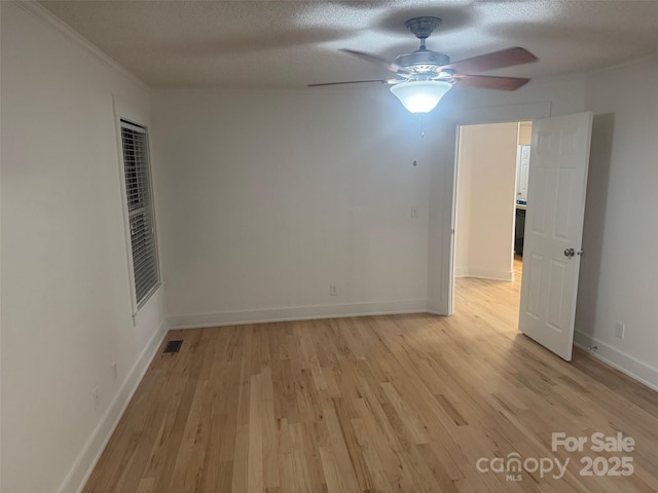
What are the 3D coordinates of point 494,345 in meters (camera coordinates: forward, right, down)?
(3.86, 1.46, 0.88)

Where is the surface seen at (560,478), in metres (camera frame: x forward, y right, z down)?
(2.26, 1.20, 1.20)

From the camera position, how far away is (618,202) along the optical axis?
336cm

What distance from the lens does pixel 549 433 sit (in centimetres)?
261

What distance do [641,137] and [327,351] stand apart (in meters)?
2.91

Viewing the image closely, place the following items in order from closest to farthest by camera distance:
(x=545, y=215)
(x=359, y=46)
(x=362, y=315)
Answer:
(x=359, y=46) → (x=545, y=215) → (x=362, y=315)

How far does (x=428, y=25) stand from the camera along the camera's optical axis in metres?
2.19

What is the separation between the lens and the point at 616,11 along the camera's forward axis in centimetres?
208

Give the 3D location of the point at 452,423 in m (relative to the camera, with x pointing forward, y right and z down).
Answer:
(2.72, 0.77, 1.11)

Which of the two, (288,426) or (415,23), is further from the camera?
(288,426)

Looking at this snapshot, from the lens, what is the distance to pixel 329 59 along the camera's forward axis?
2930 millimetres

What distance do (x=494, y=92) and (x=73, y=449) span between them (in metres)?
4.11

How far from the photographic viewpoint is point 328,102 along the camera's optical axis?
4.23m

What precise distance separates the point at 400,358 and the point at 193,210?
236 centimetres

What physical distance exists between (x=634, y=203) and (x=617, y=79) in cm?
96

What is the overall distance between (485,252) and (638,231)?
295 centimetres

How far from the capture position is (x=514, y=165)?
5.89m

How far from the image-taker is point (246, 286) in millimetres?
4422

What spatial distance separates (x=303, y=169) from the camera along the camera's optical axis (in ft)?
14.1

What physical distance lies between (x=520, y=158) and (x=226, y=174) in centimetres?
615

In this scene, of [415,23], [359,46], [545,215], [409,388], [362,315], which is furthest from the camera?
[362,315]

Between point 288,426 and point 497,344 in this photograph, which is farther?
point 497,344

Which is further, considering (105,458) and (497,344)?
(497,344)
